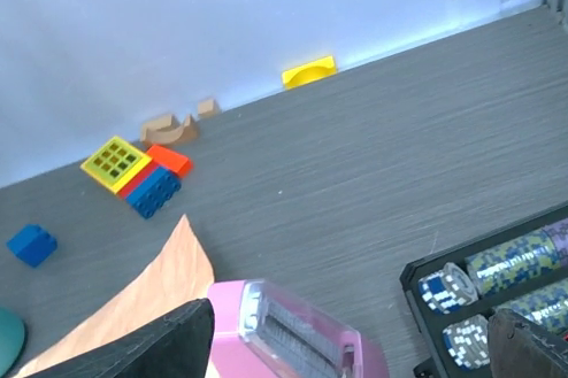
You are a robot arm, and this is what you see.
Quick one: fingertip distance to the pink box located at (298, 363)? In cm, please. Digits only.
17.2
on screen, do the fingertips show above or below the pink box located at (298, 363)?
above
